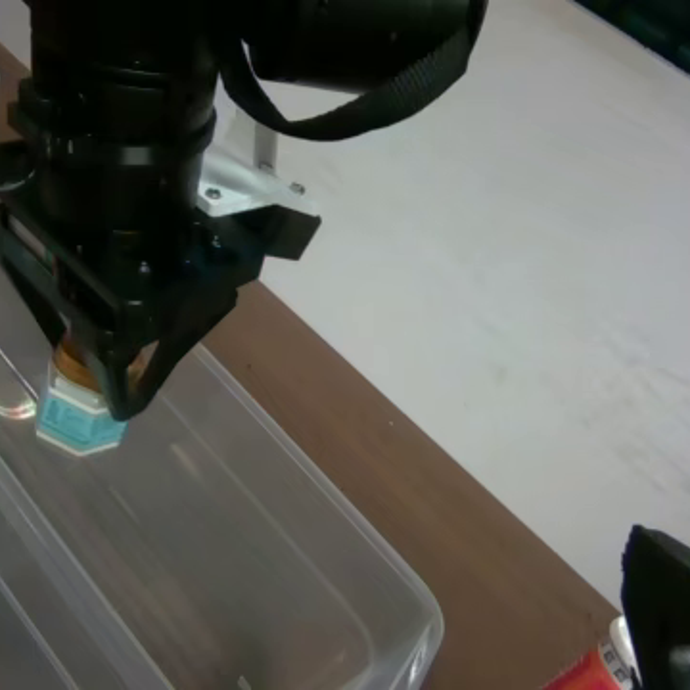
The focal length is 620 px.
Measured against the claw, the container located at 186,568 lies left.
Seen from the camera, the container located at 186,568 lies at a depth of three hundred fifteen millimetres.
